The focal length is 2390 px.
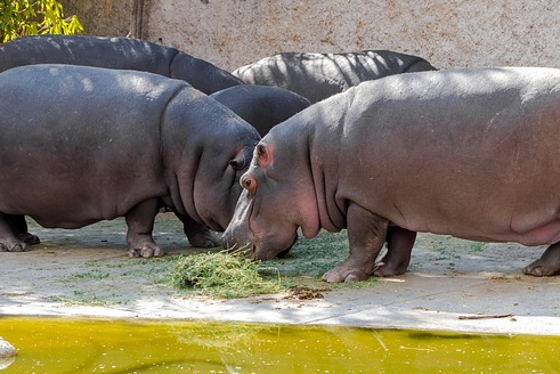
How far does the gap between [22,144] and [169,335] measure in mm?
5197

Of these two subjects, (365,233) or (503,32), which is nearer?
(365,233)

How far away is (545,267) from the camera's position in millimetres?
12851

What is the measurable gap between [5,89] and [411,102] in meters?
3.37

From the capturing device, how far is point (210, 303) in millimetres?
11439

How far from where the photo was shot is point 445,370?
846 cm

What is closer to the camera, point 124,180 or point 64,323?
point 64,323

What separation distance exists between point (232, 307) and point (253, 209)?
7.51ft

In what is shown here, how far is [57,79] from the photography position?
15.1 meters

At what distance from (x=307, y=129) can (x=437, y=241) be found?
291 cm

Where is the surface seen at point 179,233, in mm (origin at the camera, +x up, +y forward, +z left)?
(-329, 17012, 714)

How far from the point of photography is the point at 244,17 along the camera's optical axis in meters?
22.8

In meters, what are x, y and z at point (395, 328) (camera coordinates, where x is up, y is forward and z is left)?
(-0.59, 10.00, -0.48)

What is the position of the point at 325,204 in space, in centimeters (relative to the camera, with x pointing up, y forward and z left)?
(-10, 1318, -25)

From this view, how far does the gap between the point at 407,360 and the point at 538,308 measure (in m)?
2.21

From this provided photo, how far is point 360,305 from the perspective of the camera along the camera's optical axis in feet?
36.9

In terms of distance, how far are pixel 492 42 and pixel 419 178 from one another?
7.38m

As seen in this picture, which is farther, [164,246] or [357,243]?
[164,246]

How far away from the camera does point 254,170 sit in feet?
43.9

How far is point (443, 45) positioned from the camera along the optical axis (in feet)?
67.0

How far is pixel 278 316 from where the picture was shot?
10678 millimetres

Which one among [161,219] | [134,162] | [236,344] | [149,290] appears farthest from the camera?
[161,219]

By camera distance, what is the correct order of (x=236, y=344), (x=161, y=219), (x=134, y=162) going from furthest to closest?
1. (x=161, y=219)
2. (x=134, y=162)
3. (x=236, y=344)
